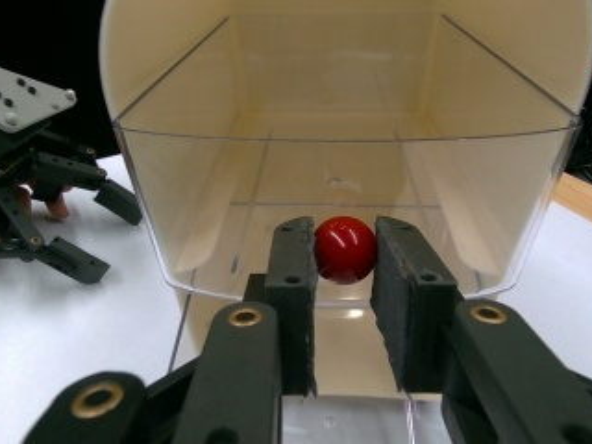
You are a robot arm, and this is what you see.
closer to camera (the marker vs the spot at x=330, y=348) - not in view
